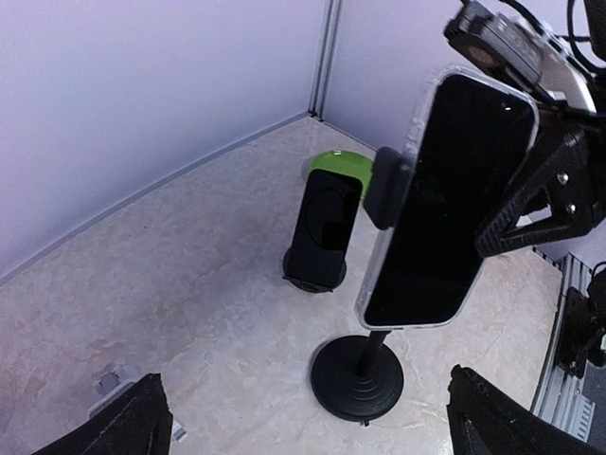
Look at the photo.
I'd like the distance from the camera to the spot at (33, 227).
Approximately 16.6 in.
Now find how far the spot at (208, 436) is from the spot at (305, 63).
Approximately 30.4 in.
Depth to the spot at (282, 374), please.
Approximately 14.6 in.
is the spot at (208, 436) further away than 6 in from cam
Yep.
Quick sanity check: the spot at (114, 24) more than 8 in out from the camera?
Yep.
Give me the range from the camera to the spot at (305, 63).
Approximately 29.4 in.
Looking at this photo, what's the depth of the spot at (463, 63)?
Approximately 22.3 in.
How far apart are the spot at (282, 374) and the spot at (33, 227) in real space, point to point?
Approximately 17.8 in.
